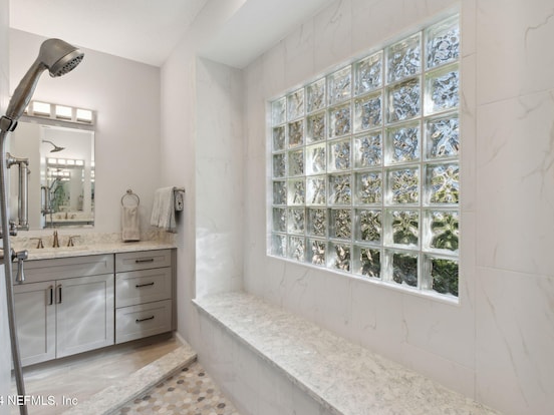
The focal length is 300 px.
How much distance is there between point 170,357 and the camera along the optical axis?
2.32 meters

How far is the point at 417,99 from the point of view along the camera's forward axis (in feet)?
4.26

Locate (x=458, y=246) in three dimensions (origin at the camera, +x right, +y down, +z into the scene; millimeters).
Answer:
(714, 152, 1167)

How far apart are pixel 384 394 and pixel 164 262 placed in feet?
6.94

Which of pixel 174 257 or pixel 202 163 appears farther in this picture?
pixel 174 257

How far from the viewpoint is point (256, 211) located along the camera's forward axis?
2332 mm

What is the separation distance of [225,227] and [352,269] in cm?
119

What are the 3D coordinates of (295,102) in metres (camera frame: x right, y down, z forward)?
(0.13, -0.71, 2.03)

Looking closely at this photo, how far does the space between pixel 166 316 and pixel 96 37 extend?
8.07ft

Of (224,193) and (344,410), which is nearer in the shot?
(344,410)

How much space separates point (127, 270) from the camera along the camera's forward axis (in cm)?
257

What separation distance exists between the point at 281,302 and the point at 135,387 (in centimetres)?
104

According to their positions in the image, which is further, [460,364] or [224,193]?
[224,193]

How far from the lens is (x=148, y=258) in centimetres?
265

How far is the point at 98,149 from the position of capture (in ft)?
9.53

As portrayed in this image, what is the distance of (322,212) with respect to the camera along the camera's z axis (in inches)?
71.7

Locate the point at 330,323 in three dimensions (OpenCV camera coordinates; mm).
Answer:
(304, 653, 1702)

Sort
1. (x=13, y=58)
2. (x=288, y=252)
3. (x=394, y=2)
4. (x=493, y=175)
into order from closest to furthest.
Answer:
1. (x=493, y=175)
2. (x=394, y=2)
3. (x=288, y=252)
4. (x=13, y=58)

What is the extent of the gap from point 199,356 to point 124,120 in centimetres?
227

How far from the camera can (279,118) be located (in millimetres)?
2187

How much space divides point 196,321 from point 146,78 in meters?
2.40

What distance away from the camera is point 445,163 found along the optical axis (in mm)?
1211

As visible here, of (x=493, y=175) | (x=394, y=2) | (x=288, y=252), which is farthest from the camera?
(x=288, y=252)
